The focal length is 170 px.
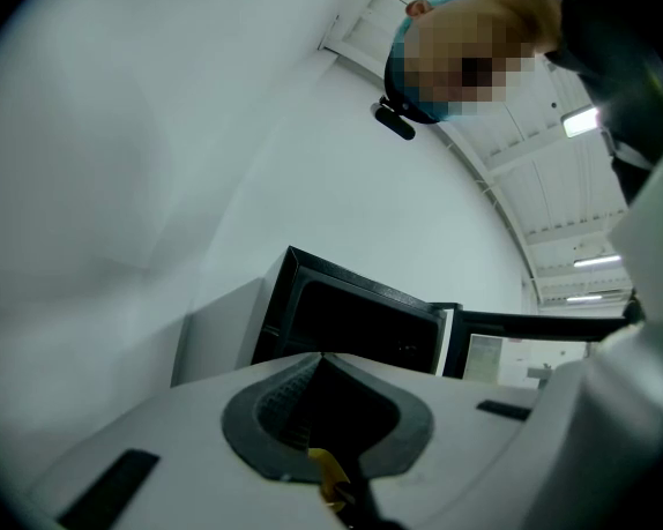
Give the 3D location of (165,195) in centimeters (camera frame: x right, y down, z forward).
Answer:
(-46.6, -20.0, 35.4)

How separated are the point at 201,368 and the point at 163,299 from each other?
21.7 cm

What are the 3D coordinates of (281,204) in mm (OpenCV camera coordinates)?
(-170, -207, 563)

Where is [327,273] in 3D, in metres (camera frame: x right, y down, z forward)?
(-0.005, 0.011, 0.239)

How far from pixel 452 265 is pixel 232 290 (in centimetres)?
125.1

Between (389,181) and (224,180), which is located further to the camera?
(389,181)

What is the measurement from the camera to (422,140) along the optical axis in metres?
1.206

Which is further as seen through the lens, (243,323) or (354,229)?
(354,229)

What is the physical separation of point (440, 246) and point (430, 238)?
11.9cm

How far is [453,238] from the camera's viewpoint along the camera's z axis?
1123 millimetres

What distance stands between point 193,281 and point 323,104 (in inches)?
40.99

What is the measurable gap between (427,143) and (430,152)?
0.119 m

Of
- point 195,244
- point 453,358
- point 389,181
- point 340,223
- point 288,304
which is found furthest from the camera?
point 389,181

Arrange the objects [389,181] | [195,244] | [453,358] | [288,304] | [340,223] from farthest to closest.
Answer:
[389,181] > [340,223] > [195,244] > [453,358] > [288,304]

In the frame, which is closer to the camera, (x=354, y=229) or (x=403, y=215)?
(x=354, y=229)

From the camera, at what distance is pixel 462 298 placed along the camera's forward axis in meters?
1.080

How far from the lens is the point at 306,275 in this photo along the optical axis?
22.2cm

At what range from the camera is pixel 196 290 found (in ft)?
1.307

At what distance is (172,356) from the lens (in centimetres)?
32.0

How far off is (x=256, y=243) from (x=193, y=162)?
335mm

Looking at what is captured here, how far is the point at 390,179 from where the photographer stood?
0.881m

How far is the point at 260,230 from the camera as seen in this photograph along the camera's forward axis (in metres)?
0.517

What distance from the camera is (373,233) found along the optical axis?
2.475 feet
